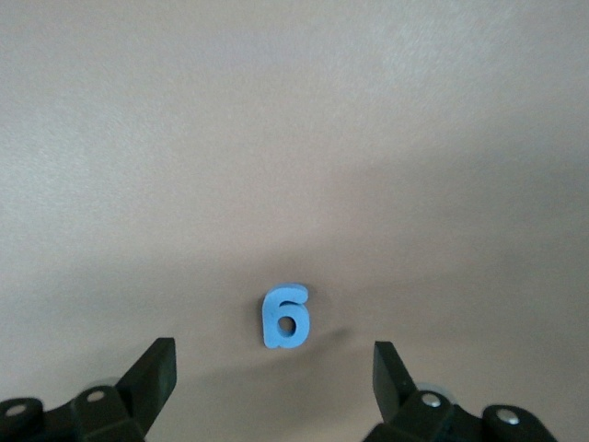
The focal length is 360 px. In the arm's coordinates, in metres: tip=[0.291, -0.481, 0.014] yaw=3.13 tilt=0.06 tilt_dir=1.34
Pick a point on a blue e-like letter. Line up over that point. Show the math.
Blue e-like letter: at (285, 299)
Spot straight below the gripper: (277, 344)
Offset right in the image: about 0.005 m
Offset up in the image: about 0.024 m
Image right, in the arm's axes = (cos(yaw), sin(yaw)) = (cos(3.13), sin(3.13)) = (-1.000, 0.012)
Image up, in the arm's axes = (-sin(yaw), cos(yaw)) = (-0.012, -1.000)
Move = offset right * image right + offset up * image up = 0.005 * (-1.000, 0.012) + 0.024 * (-0.012, -1.000) = (-0.005, -0.024) m
Goal = tip + move = (0.291, -0.481) + (-0.005, -0.024) = (0.286, -0.505) m
Distance to move = sqrt((-0.005)^2 + (-0.024)^2) = 0.025 m
Lined up before the move (within 0.02 m)? 0.025 >= 0.02, so no
